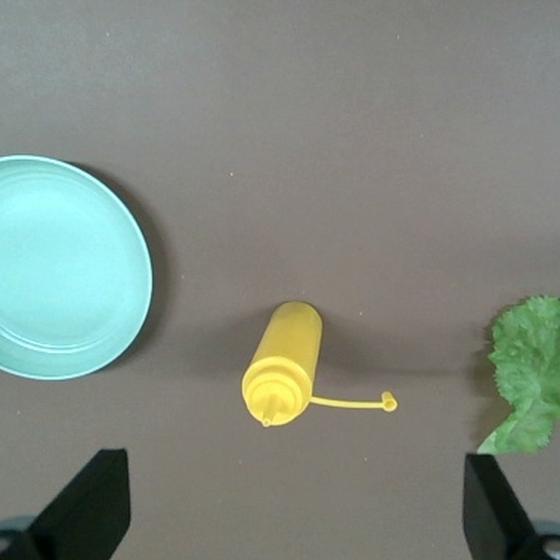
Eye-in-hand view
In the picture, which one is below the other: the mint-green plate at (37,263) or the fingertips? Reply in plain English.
The fingertips appear below the mint-green plate at (37,263) in the picture.
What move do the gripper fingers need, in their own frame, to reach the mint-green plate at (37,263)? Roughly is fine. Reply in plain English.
Estimate: 0.25 metres to the left, 0.02 metres up and 0.34 metres forward.
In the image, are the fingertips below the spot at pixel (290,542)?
Nope.
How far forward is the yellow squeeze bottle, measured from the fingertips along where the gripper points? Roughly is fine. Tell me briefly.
Roughly 0.21 metres.
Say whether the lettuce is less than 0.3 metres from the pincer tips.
Nope
